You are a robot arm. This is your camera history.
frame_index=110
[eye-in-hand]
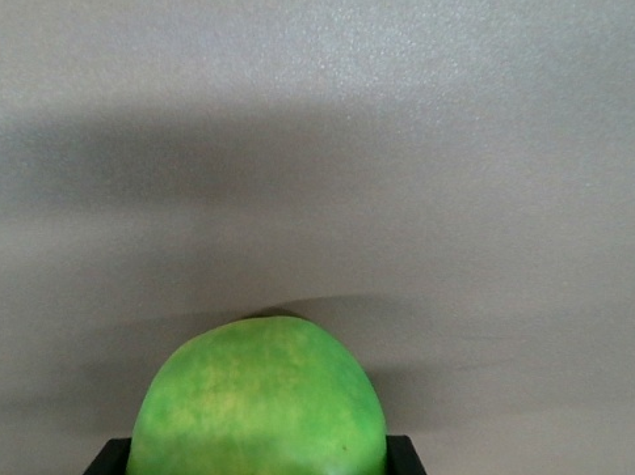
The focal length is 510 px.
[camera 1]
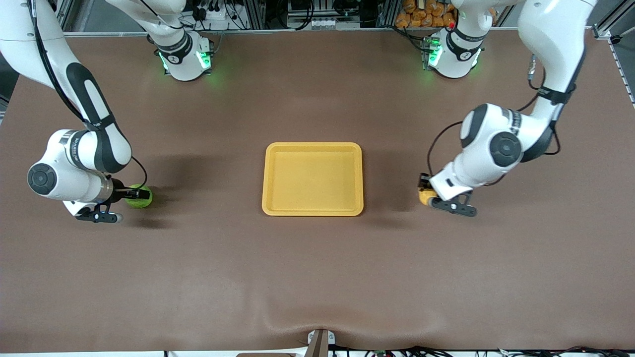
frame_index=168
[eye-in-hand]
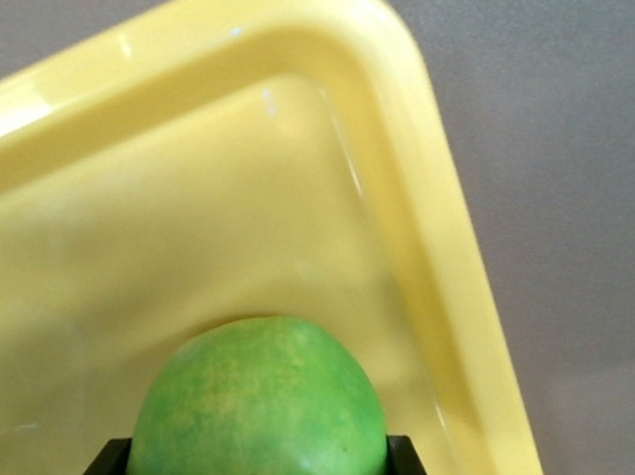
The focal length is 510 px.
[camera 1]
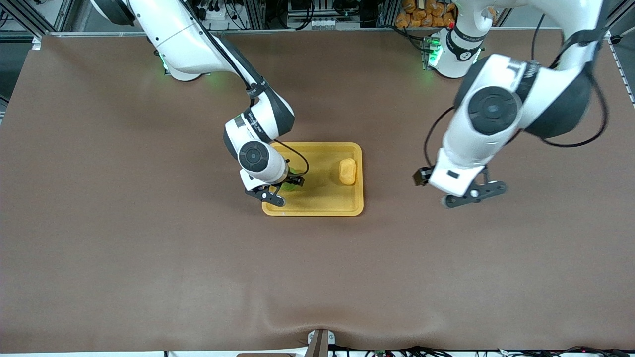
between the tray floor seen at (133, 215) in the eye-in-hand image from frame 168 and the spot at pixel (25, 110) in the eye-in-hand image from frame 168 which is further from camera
tray floor seen at (133, 215) in the eye-in-hand image from frame 168

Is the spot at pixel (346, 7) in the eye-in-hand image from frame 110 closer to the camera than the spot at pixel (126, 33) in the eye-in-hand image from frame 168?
no

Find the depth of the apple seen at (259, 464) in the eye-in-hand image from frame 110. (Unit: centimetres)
11.5

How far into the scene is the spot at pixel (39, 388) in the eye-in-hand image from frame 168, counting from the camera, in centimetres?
17.8

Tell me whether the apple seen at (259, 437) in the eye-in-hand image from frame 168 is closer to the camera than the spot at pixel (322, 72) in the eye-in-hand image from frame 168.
yes

